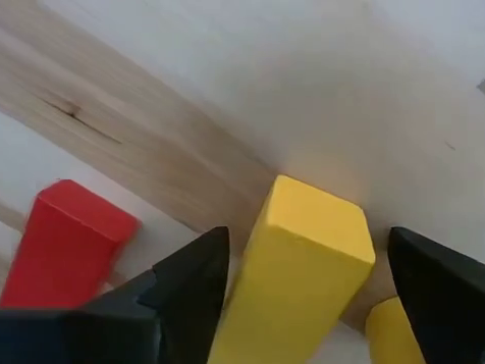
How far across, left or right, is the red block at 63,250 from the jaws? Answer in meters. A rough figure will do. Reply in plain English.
The sideways correction needed to align the end effector with the red block at 63,250 is 0.08 meters left.
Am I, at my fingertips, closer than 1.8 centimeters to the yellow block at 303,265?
No.
